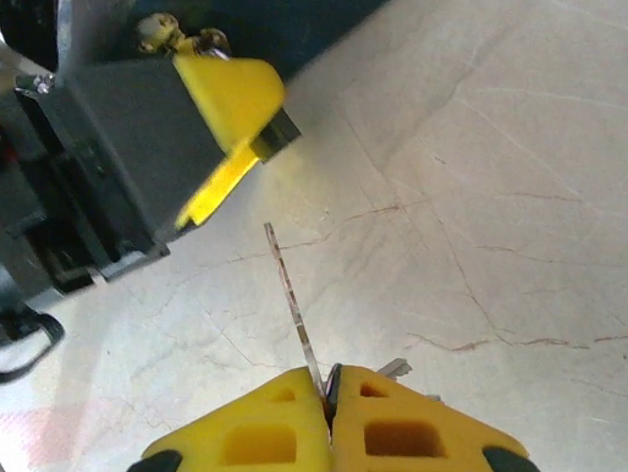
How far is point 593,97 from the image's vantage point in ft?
0.42

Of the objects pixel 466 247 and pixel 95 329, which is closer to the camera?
pixel 466 247

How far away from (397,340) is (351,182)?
2.48 inches

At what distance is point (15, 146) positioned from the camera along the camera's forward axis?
14.2 cm

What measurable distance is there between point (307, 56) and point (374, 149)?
5.4 cm

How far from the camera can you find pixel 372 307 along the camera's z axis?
17.8cm

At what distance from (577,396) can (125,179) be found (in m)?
0.14

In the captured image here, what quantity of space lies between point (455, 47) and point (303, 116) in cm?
7.6

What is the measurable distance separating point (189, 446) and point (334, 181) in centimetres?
14.3

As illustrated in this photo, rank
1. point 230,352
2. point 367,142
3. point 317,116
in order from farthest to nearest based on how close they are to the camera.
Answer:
point 230,352, point 317,116, point 367,142

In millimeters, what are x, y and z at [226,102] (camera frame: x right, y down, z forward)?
(-29, -45, 160)

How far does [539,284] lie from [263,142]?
0.361 ft

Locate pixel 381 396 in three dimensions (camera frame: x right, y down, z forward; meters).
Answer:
(0.011, 0.026, 0.079)

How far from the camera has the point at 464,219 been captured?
15.3cm

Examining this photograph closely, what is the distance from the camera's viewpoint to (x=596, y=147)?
126 millimetres

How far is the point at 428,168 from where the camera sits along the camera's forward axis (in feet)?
0.54

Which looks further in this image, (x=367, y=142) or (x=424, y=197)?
(x=367, y=142)

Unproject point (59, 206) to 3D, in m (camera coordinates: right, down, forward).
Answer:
(-0.076, -0.009, 0.144)

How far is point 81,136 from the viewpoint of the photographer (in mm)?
145

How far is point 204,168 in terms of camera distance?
0.16 meters

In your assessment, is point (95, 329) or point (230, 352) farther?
point (95, 329)

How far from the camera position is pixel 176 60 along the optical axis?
0.15m

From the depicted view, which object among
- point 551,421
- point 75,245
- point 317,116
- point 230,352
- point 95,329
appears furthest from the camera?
point 95,329
